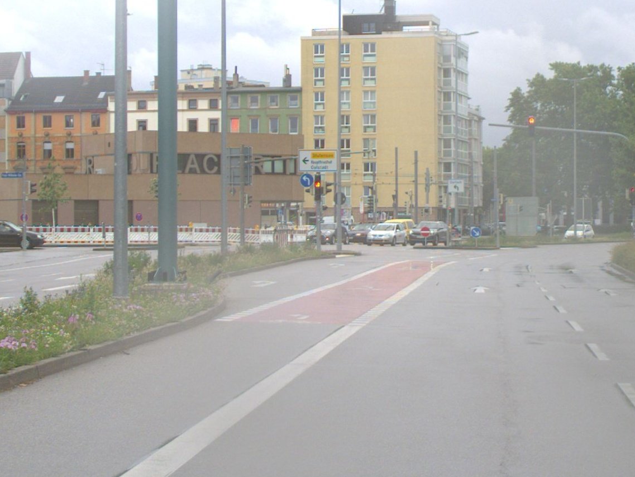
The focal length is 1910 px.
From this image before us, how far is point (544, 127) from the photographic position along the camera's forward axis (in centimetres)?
7949

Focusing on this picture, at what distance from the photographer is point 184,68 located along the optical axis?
31962 millimetres

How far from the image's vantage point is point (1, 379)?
15.0 m

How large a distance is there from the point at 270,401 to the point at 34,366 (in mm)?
2596

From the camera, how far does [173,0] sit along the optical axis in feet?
104

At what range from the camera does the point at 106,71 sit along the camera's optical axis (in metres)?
31.9

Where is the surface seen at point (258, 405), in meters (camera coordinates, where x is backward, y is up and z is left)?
(-14.69, -1.27, 0.45)

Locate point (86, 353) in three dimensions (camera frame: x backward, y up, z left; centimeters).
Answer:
(-1797, -107, 217)

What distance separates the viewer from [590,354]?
21.7 metres

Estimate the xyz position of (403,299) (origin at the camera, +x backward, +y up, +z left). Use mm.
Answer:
(-35449, -1122, -1593)

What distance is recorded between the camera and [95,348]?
18740 mm

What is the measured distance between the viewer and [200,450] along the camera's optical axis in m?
11.7

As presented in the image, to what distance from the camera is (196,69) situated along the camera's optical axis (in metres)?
32.1

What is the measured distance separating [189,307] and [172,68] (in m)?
7.42
